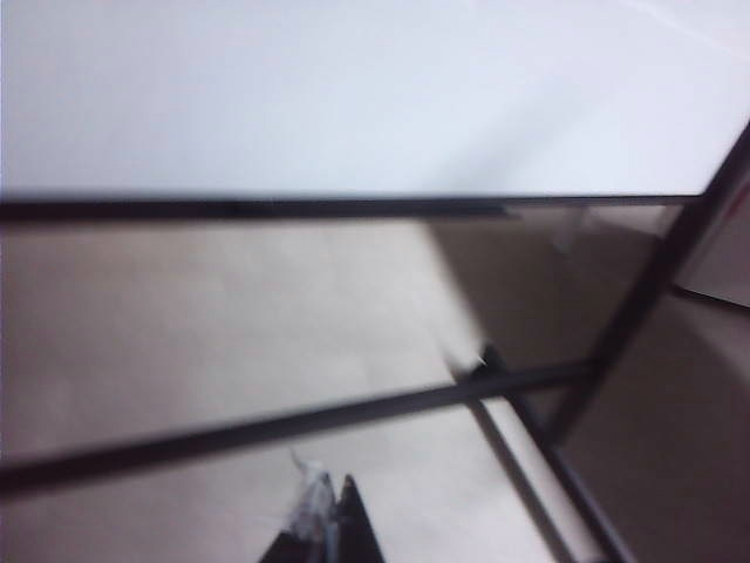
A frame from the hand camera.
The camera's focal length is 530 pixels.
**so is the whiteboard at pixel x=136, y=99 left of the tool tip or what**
yes

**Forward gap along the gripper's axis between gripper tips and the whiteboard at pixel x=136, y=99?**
361 millimetres

